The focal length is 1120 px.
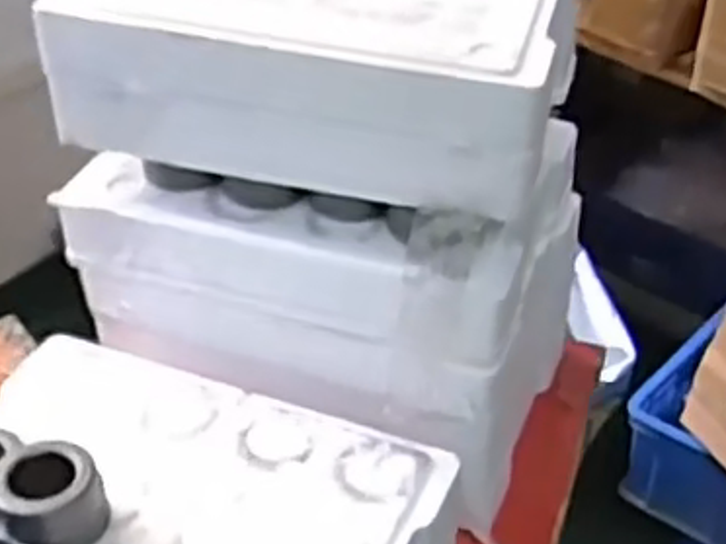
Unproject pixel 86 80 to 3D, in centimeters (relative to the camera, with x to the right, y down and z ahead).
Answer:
(-20.8, -14.5, 90.3)

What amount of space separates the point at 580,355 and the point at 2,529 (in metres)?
0.66

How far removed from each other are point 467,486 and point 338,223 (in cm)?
25.1

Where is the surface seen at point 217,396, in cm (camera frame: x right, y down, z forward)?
(-11.8, 10.3, 94.1)

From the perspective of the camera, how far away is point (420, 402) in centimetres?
88.1

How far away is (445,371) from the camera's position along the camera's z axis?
34.39 inches

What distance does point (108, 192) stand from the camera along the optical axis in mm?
959

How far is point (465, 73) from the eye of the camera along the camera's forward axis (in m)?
0.82

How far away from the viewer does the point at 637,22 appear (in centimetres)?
145.8

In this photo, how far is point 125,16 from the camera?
87.7 centimetres

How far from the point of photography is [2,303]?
6.277ft

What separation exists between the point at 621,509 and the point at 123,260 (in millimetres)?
1121

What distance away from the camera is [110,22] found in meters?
0.87

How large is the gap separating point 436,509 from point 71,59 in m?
0.44

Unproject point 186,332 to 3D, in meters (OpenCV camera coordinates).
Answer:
(-0.147, 0.052, 0.975)

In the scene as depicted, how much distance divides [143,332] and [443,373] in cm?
28.7

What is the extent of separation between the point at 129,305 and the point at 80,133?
153mm

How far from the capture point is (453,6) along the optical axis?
88.4 cm
